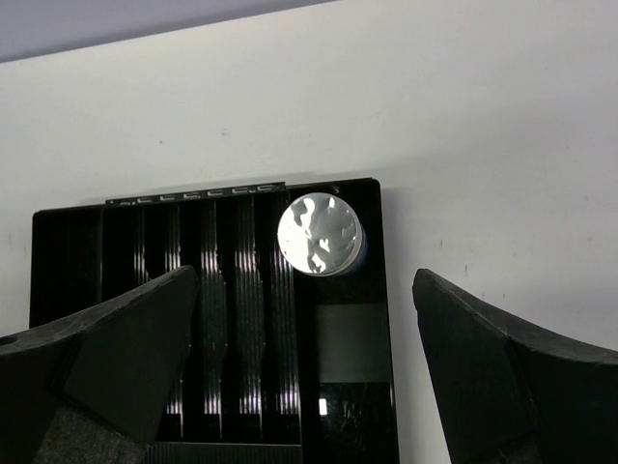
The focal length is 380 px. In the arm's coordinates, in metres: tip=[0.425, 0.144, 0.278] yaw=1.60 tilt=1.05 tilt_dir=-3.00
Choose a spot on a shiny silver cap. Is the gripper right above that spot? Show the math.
Shiny silver cap: pixel (321, 236)
Spot straight below the gripper: (362, 285)
Error right in the image ≈ -0.014 m
Error up in the image ≈ 0.032 m
Image right, in the arm's axes = (cos(yaw), sin(yaw)) = (cos(1.60), sin(1.60)) = (-0.029, 1.000)
Image up, in the arm's axes = (-sin(yaw), cos(yaw)) = (-1.000, -0.029)
Move = error right × image right + error up × image up = -0.014 × (-0.029, 1.000) + 0.032 × (-1.000, -0.029) = (-0.032, -0.015) m
New position = tip + move = (0.425, 0.144) + (-0.032, -0.015) = (0.393, 0.129) m
Length of the move = √((-0.032)² + (-0.015)²) = 0.035 m
Lined up (within 0.02 m)? 0.035 ≥ 0.02, so no
